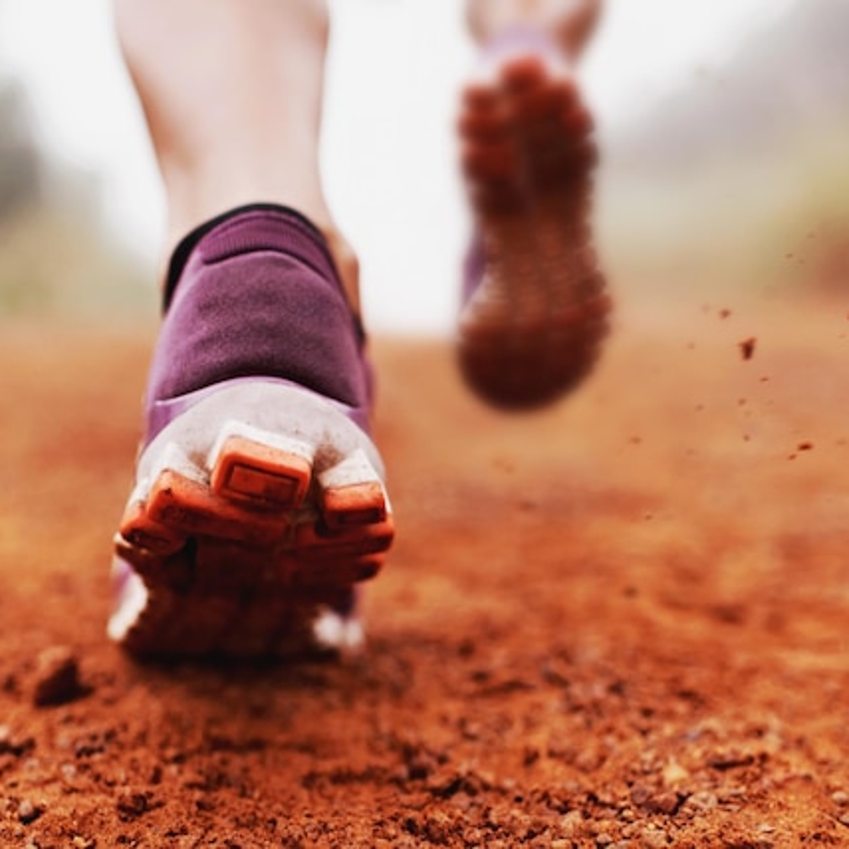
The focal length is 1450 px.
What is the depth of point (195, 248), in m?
0.567
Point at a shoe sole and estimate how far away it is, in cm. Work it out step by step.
Location: (530, 239)
Endpoints: (530, 56), (534, 405)
Size in pixels = √((534 - 530)² + (405 - 56)²) = 349 px
Real size ≈ 19.6 cm
Depth = focal length × real size / size in pixels = 1450 × 19.6 / 349 = 81.4 cm
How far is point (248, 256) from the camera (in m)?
0.550
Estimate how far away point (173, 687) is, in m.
0.600
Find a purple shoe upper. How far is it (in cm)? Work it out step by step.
Location: (256, 316)
Endpoints: (161, 330), (348, 304)
Size in pixels = √((348 - 161)² + (330 - 304)²) = 189 px
Real size ≈ 7.0 cm
Depth = focal length × real size / size in pixels = 1450 × 7.0 / 189 = 53.7 cm
